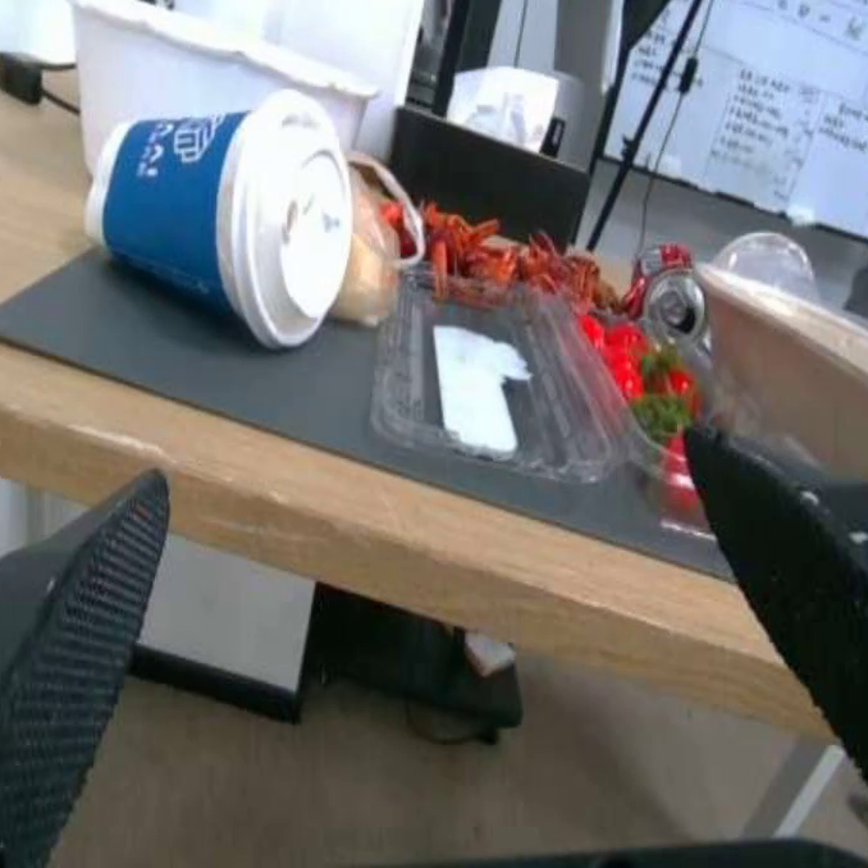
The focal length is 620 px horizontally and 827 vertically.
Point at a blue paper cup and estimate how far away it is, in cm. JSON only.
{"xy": [227, 206], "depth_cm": 24.9}
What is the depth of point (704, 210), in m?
2.721
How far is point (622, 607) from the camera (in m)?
0.212
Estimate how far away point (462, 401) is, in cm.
29.6
